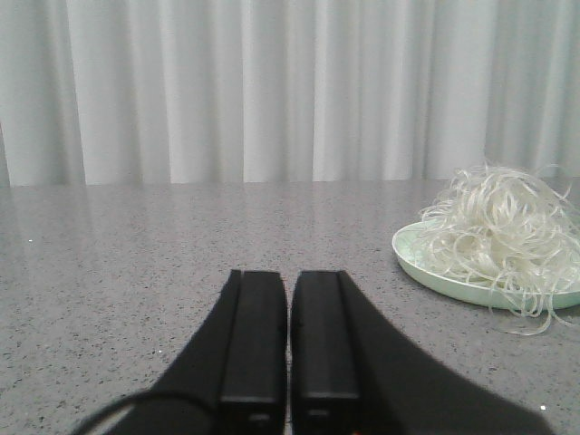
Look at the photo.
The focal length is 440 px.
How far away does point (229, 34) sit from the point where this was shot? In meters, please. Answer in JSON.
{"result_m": 0.757}
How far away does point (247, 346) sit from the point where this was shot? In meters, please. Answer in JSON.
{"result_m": 0.083}
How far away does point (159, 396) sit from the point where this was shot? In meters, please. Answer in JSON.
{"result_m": 0.068}
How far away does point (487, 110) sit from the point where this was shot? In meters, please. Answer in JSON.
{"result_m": 0.775}
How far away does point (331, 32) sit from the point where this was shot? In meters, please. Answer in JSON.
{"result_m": 0.741}
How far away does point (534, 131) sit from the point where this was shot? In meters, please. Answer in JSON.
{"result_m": 0.797}
